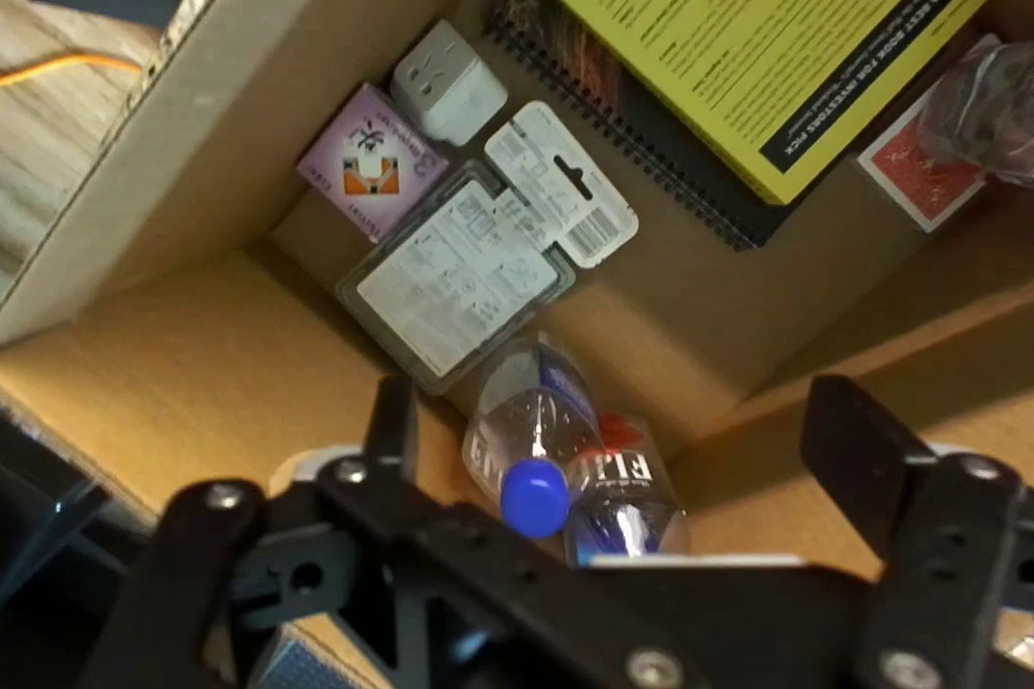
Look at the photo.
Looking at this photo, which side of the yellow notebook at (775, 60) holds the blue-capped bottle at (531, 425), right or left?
left
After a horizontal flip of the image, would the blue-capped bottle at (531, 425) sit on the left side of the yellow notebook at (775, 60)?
no
